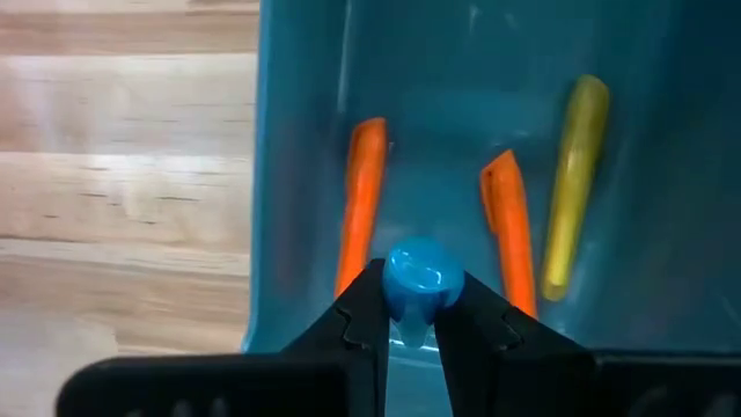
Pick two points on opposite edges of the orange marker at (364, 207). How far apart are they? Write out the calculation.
Physical size ~ 1.2 cm
Endpoints: (346, 205), (376, 209)
Apparent size = sqrt((376 - 346)**2 + (209 - 205)**2) = 30 px
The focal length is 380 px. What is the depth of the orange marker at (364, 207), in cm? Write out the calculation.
Distance from the camera = focal length * physical size / apparent size = 380 * 1.2 / 30 = 15.2 cm
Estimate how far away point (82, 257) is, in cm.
19.7
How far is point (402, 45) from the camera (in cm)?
14.6
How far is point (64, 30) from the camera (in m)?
0.165
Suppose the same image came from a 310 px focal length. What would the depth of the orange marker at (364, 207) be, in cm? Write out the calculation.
Distance from the camera = focal length * physical size / apparent size = 310 * 1.2 / 30 = 12.4 cm
